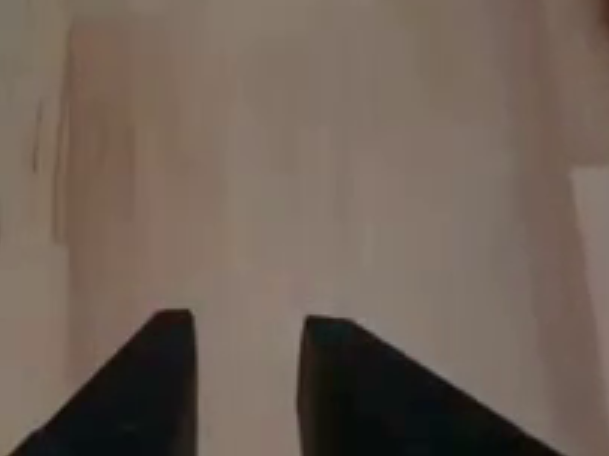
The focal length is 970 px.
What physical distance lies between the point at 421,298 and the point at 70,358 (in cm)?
9.4

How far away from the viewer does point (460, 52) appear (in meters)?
0.280

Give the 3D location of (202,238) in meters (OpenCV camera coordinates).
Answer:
(-0.028, 0.003, 0.265)

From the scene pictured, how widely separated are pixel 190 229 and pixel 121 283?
2.4 cm

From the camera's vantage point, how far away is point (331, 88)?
0.277 m

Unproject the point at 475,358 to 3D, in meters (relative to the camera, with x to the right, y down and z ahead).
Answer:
(0.042, 0.033, 0.255)

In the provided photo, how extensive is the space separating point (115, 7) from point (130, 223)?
0.069 meters

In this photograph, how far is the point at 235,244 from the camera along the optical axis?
0.866ft

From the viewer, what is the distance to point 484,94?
0.905ft

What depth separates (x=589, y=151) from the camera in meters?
0.271

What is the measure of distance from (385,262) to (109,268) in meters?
0.074

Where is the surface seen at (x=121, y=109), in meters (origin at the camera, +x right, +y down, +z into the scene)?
(-0.053, -0.034, 0.276)

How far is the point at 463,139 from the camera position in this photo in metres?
0.272

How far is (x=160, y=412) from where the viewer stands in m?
0.078

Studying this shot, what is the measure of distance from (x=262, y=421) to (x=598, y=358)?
0.085 m

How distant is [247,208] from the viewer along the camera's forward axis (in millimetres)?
267

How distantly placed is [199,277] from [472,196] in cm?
7.6

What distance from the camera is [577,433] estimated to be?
0.250 metres
